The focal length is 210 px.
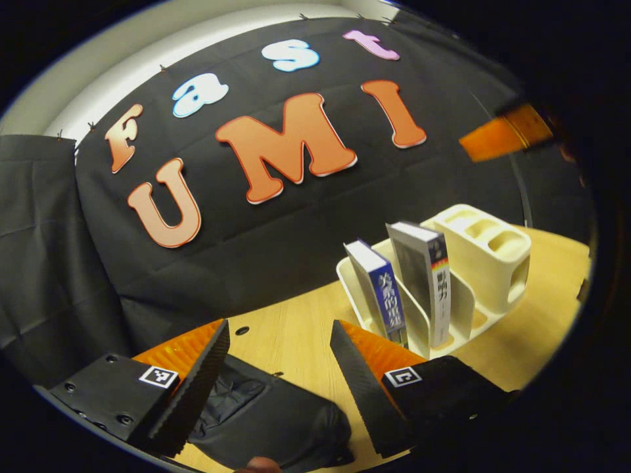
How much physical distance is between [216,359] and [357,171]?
645mm

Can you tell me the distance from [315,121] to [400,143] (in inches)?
11.61

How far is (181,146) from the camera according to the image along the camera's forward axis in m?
0.54

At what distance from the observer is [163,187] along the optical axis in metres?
0.57

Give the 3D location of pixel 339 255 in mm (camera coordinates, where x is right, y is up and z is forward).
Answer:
(81, -70, 690)

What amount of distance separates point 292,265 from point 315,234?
0.464ft

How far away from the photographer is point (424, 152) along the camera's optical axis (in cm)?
64.0

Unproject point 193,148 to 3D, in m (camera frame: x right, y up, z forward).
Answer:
(-0.384, 0.339, 0.547)

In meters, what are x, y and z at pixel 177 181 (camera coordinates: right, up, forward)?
(-0.451, 0.217, 0.570)

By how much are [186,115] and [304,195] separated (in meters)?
0.53

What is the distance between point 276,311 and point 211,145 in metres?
0.68

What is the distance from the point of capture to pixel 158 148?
20.98 inches

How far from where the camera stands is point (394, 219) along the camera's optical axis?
677mm

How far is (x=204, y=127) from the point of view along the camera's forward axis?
529 millimetres

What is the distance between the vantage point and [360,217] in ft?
2.17

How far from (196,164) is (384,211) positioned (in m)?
0.64

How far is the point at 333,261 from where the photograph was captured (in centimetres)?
69.3

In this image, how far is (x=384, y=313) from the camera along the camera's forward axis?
268 millimetres
